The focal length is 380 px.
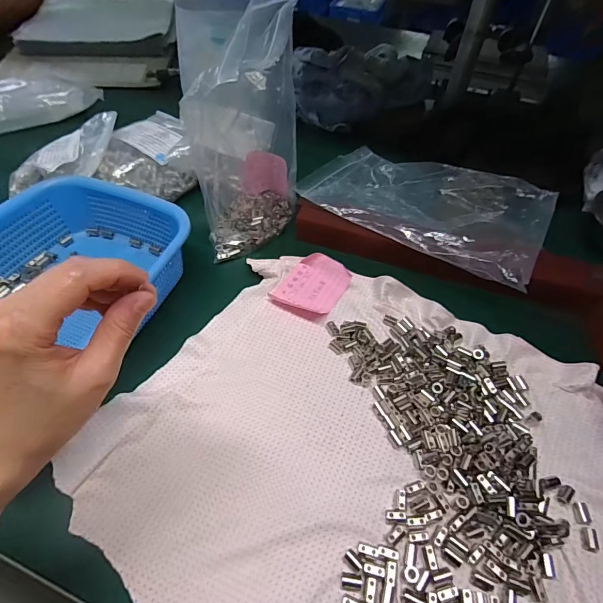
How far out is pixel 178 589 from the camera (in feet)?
0.88

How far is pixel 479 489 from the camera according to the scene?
0.30 metres

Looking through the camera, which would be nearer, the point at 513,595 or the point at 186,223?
the point at 513,595

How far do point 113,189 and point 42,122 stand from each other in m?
0.35

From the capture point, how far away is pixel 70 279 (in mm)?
174

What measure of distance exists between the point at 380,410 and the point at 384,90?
0.57m

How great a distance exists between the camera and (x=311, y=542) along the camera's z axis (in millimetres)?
290

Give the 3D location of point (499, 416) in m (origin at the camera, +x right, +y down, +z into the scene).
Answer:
(0.180, 0.104, 0.346)

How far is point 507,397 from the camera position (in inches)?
14.35

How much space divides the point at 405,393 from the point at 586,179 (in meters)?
0.45

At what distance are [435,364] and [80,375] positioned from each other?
0.31m

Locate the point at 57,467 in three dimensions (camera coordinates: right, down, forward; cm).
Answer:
(-20.3, 13.8, 31.7)

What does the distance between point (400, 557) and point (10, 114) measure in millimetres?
808

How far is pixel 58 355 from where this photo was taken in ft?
0.61

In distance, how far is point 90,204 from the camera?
1.533 ft

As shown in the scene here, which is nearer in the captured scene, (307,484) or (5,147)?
(307,484)

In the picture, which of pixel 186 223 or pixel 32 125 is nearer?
pixel 186 223

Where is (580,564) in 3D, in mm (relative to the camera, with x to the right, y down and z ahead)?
(210, 198, 287)

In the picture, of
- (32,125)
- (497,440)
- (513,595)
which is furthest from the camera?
(32,125)

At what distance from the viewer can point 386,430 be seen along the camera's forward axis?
0.34 meters

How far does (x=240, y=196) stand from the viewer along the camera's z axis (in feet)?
1.74

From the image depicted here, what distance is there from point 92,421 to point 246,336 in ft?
0.52

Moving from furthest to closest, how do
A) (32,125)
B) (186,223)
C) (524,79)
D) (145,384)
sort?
(524,79) > (32,125) > (186,223) > (145,384)
